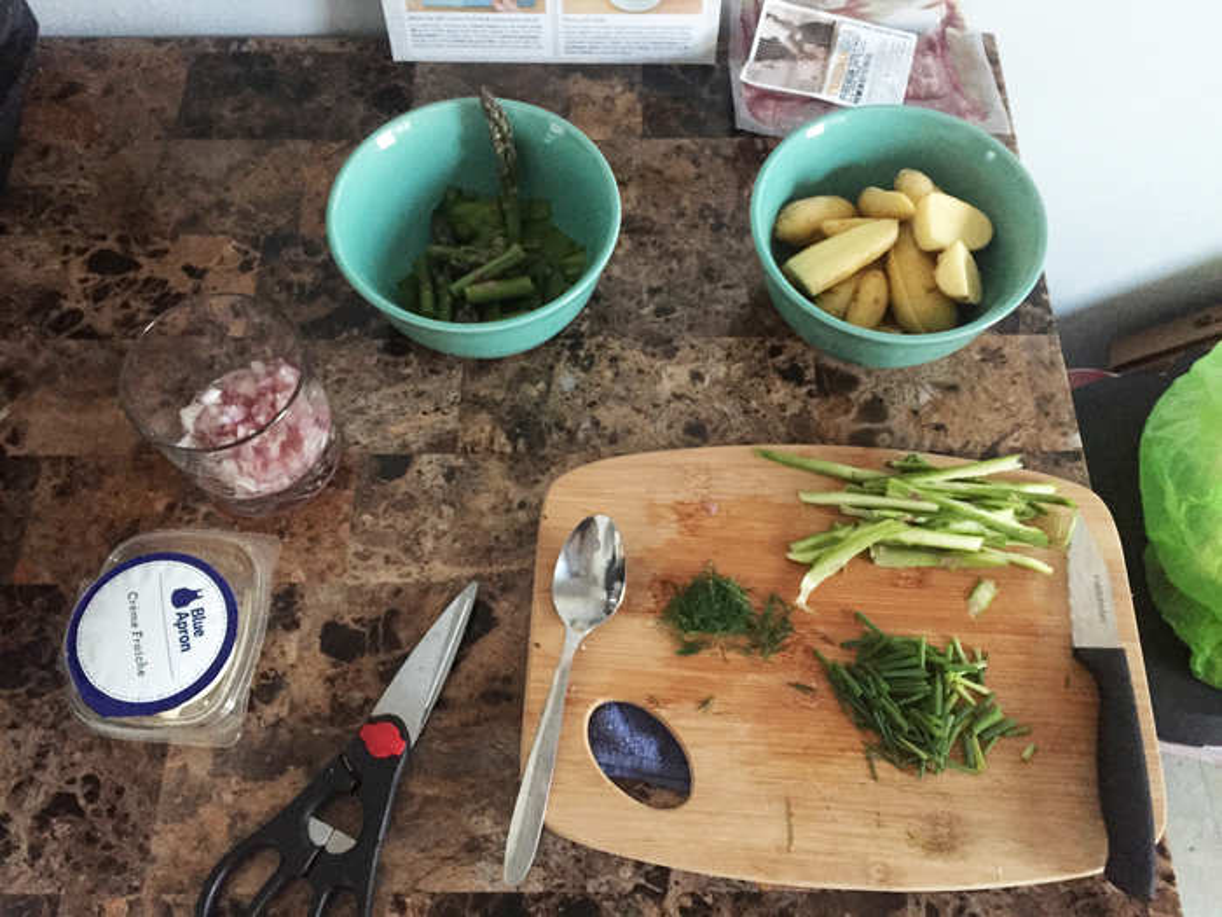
1. Is the width of the teal ceramic bowl located at column 877, row 161 above 8 cm?
a) No
b) Yes
b) Yes
2. Please work out how wide the bowl of halved potato located at column 894, row 234 is.
a) 9.9 cm
b) 15.7 cm
b) 15.7 cm
3. How long does the chef's knife measure from end to end?
a) 17.8 cm
b) 4.9 cm
c) 9.3 cm
d) 34.0 cm
a) 17.8 cm
4. Camera-to-bowl of halved potato located at column 894, row 234 range?
a) 101.5 cm
b) 49.2 cm
c) 34.2 cm
d) 70.6 cm
d) 70.6 cm
5. Report the longest visible dimension of the metal spoon.
a) 5.7 cm
b) 12.5 cm
c) 18.5 cm
d) 8.5 cm
c) 18.5 cm
